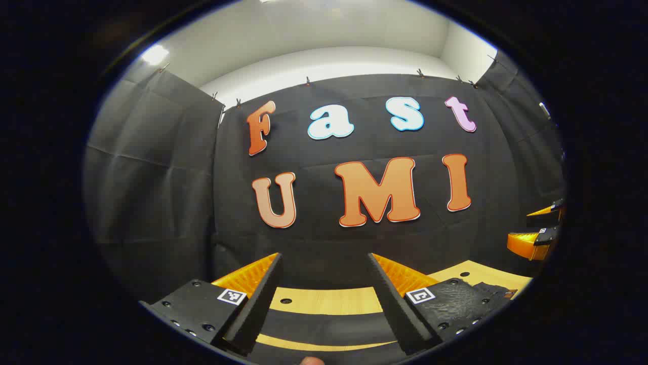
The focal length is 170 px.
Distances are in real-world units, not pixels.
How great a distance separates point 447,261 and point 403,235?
0.30 meters

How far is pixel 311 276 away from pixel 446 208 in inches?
29.63

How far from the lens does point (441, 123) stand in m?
0.55

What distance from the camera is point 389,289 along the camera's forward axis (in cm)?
7.5

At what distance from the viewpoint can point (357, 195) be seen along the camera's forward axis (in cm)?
68.9

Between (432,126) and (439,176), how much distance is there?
26.5 centimetres

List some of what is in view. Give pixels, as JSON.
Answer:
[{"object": "black cloth wall", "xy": [152, 177]}, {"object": "jeans", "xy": [324, 324]}]

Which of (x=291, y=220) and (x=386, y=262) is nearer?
(x=386, y=262)

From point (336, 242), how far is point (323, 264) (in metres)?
0.16

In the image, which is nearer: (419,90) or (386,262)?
(386,262)

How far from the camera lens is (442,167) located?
1.836 ft

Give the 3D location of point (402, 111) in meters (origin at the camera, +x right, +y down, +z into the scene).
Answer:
(0.381, -0.405, 0.642)

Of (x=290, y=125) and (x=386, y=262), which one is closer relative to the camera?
(x=386, y=262)

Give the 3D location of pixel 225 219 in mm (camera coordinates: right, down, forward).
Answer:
(-625, 243, 880)

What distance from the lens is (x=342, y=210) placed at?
2.270 ft

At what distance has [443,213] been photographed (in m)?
0.56

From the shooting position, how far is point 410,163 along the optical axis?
24.63 inches

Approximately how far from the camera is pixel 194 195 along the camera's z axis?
760mm
